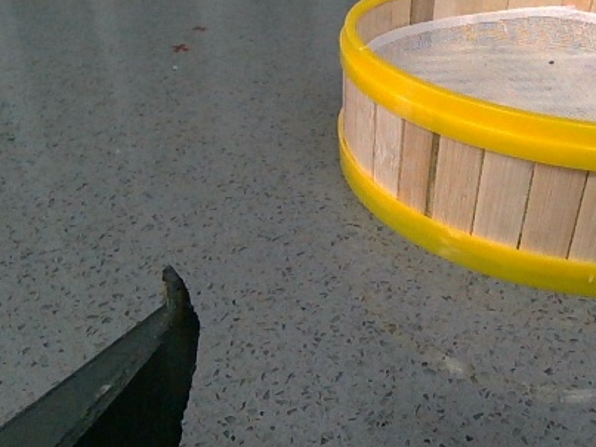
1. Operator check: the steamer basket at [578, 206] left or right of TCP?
Right.
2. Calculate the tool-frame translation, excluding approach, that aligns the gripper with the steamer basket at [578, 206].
Right by 5.7 cm, down by 3.4 cm.
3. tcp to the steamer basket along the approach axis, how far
9.3 cm.
